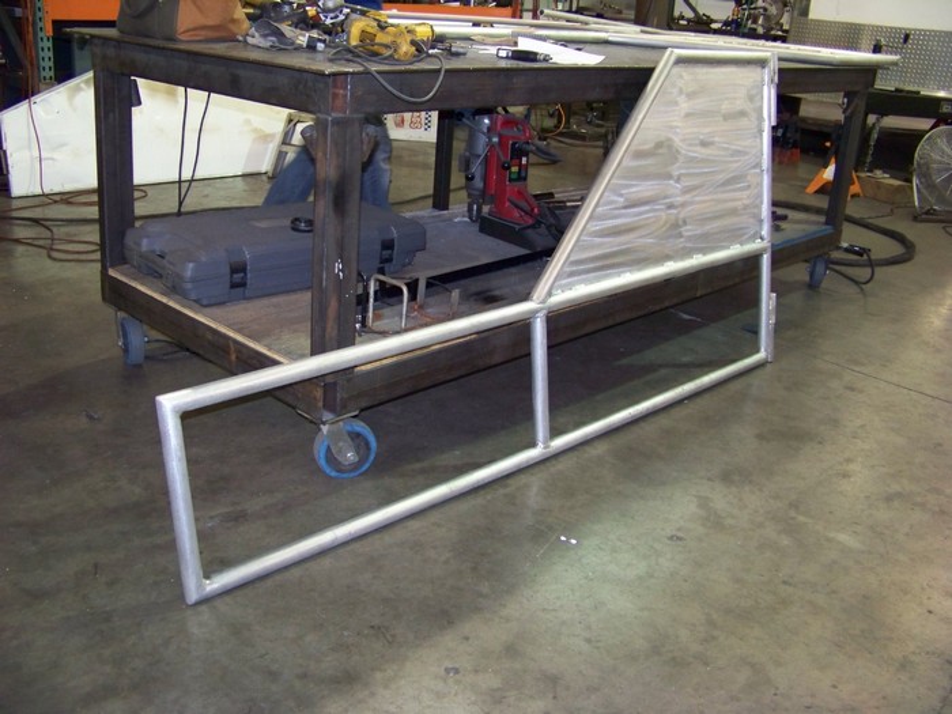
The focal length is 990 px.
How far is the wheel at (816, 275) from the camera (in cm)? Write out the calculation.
Edges: (818, 256), (817, 289)
Real span across the view ≈ 14.9 cm
Apparent span = sqrt((818 - 817)^2 + (289 - 256)^2) = 33 px
Depth = focal length * real span / apparent span = 990 * 14.9 / 33 = 447.0 cm
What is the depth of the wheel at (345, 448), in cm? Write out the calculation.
Edges: (313, 448), (377, 448)
Real span across the view ≈ 16.1 cm
Apparent span = 377 - 313 = 64 px
Depth = focal length * real span / apparent span = 990 * 16.1 / 64 = 249.0 cm
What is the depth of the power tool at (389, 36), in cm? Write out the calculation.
Edges: (346, 27), (430, 48)
Real span across the view ≈ 21.7 cm
Apparent span = sqrt((430 - 346)^2 + (48 - 27)^2) = 87 px
Depth = focal length * real span / apparent span = 990 * 21.7 / 87 = 246.9 cm
